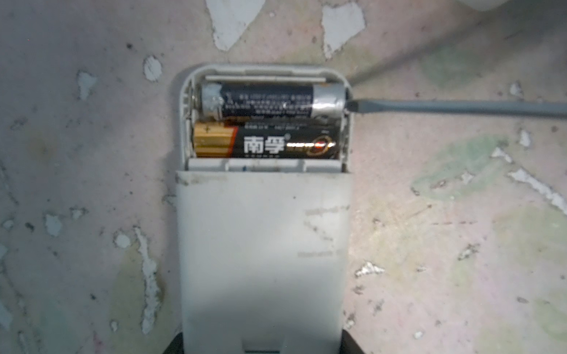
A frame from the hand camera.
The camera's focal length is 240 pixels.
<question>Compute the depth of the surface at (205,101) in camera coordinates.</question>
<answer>Looks like 7.4 centimetres.</answer>
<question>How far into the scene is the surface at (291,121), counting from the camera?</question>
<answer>The camera is 7.6 centimetres from the surface at (291,121).</answer>
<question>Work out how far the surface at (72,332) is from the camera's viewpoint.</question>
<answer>Roughly 8.4 centimetres.</answer>
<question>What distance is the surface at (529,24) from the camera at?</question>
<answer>Looks like 9.3 centimetres.</answer>
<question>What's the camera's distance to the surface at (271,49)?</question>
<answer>Maybe 8.5 centimetres.</answer>
